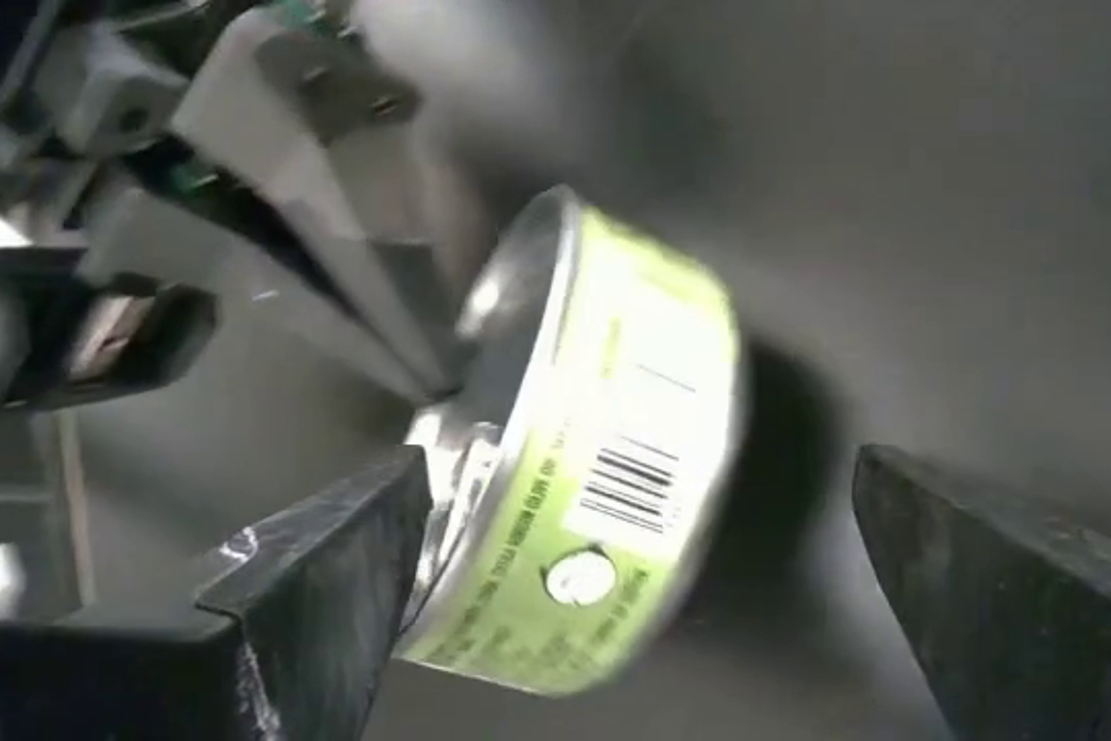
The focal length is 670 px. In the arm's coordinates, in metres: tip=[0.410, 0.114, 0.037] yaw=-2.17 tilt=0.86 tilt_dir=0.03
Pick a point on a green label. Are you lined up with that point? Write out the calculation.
Green label: pixel (540, 628)
Spot straight below the gripper: (660, 478)
Error right in the image ≈ -0.020 m
Error up in the image ≈ -0.024 m
Image right, in the arm's axes = (cos(yaw), sin(yaw)) = (cos(-2.17), sin(-2.17)) = (-0.564, -0.826)
Image up, in the arm's axes = (-sin(yaw), cos(yaw)) = (0.826, -0.564)
Move = error right * image right + error up * image up = -0.020 * (-0.564, -0.826) + (-0.024) * (0.826, -0.564) = (-0.009, 0.030) m
Target = tip + move = (0.410, 0.114) + (-0.009, 0.030) = (0.401, 0.144) m
Length of the move = sqrt((-0.009)^2 + 0.030^2) = 0.031 m
Lined up (within 0.02 m)? 0.031 >= 0.02, so no
